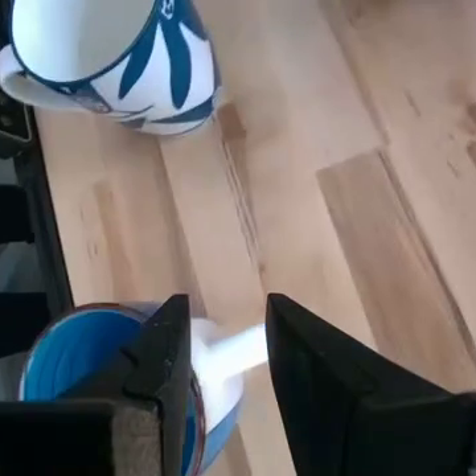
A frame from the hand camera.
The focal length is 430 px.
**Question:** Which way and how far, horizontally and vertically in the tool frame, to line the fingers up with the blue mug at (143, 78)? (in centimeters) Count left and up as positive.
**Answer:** +3.3, +5.6

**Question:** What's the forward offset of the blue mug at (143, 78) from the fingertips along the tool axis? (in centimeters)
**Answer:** 11.7

